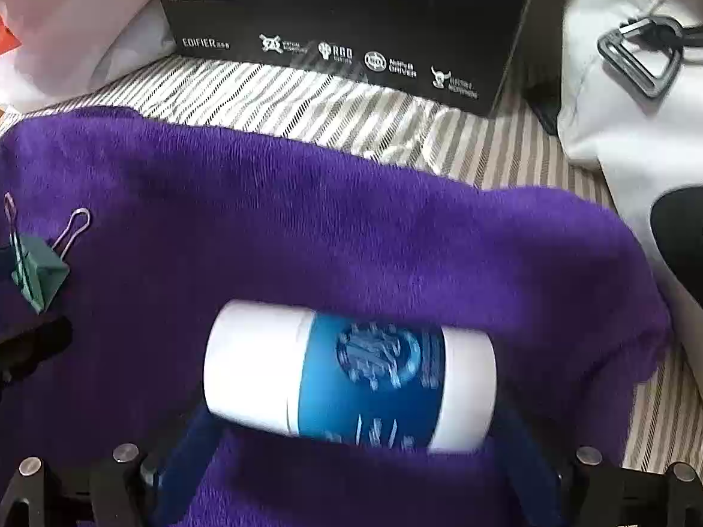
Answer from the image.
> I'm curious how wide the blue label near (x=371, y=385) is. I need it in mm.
Roughly 34 mm
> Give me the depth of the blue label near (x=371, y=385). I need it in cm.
Roughly 8.6 cm
